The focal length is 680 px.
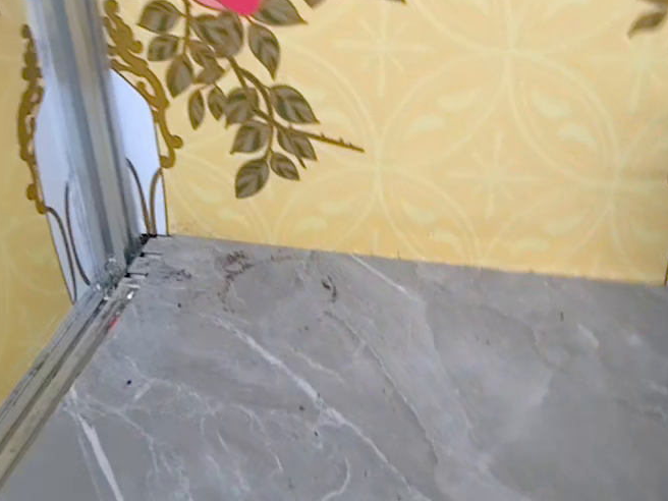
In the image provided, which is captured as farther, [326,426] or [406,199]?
[406,199]

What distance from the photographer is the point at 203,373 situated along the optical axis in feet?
1.495

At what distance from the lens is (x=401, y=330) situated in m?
0.488

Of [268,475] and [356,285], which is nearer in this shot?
[268,475]

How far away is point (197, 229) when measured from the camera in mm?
608

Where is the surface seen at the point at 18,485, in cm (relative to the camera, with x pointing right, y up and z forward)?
(-17.6, -12.3, 38.3)

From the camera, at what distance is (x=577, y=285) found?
531 mm

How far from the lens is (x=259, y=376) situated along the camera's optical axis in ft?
1.487

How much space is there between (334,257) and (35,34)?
0.273 metres

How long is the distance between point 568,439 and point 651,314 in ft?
0.487

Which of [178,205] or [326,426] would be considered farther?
[178,205]

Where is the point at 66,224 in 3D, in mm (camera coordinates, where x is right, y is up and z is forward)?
(-217, 20, 559)

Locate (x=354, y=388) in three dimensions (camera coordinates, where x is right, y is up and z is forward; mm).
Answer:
(14, -84, 444)

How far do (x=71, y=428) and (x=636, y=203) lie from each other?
1.421ft

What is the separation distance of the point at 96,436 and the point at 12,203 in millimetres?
178

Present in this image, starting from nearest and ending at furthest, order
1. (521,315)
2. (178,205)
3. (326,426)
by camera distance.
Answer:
(326,426) < (521,315) < (178,205)

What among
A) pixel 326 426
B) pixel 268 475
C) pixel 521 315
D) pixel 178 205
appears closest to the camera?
pixel 268 475

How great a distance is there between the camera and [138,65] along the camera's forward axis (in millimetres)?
543

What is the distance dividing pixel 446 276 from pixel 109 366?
0.853 ft

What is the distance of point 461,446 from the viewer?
403 millimetres

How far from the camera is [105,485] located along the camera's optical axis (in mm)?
382

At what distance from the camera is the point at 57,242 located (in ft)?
1.801

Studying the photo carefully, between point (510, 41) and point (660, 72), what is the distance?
0.107 meters
